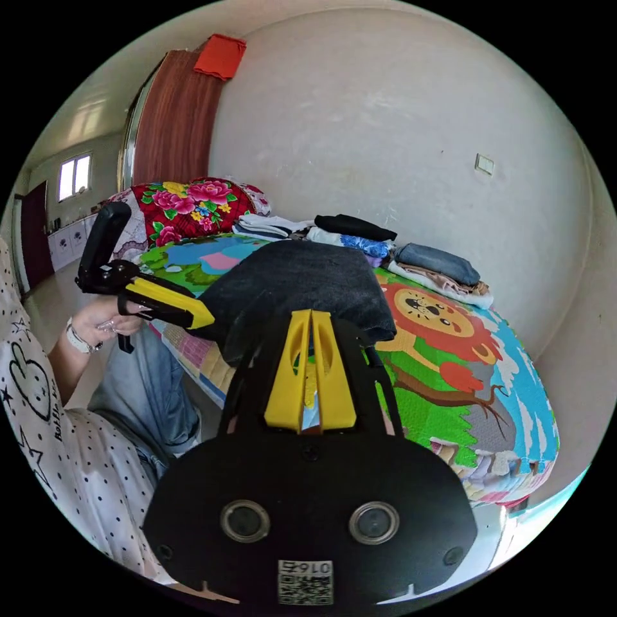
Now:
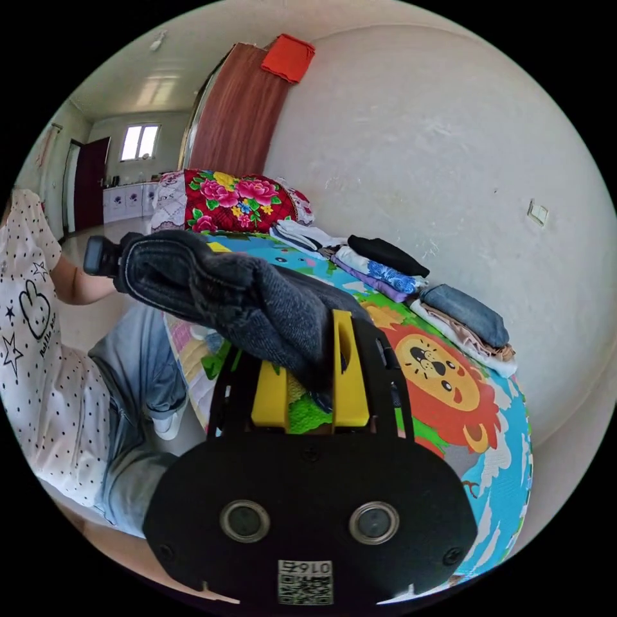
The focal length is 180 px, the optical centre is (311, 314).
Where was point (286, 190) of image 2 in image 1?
[238, 186]
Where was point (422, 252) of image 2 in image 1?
[383, 219]
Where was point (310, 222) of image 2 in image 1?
[268, 213]
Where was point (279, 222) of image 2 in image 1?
[241, 217]
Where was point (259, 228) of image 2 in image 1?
[222, 228]
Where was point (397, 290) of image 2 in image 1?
[374, 256]
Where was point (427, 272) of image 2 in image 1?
[395, 234]
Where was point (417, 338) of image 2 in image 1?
[406, 292]
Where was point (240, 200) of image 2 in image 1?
[197, 204]
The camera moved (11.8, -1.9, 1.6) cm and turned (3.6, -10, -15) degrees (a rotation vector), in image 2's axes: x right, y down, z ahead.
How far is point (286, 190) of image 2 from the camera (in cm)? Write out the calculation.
Same point in image 1: (238, 186)
Lens distortion: too large to triangulate
Depth: about 132.8 cm
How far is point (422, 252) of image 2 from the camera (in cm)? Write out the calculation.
Same point in image 1: (383, 219)
Lens distortion: too large to triangulate
Depth: about 102.9 cm
